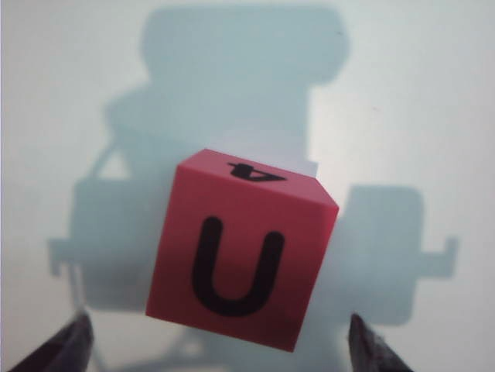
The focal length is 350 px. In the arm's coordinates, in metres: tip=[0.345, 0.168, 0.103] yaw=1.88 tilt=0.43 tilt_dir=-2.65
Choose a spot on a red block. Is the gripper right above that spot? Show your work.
Red block: at (248, 228)
Where the gripper would land: (229, 293)
Offset right in the image ≈ 0.006 m
Offset up in the image ≈ 0.022 m
Image right, in the arm's axes = (cos(yaw), sin(yaw)) = (cos(1.88), sin(1.88)) = (-0.304, 0.953)
Image up, in the arm's axes = (-sin(yaw), cos(yaw)) = (-0.953, -0.304)
Move = offset right · image right + offset up · image up = 0.006 · (-0.304, 0.953) + 0.022 · (-0.953, -0.304) = (-0.023, -0.001) m
Goal = tip + move = (0.345, 0.168) + (-0.023, -0.001) = (0.322, 0.167) m
Length of the move = √((-0.023)² + (-0.001)²) = 0.023 m
Lined up (within 0.02 m)? 0.023 ≥ 0.02, so no
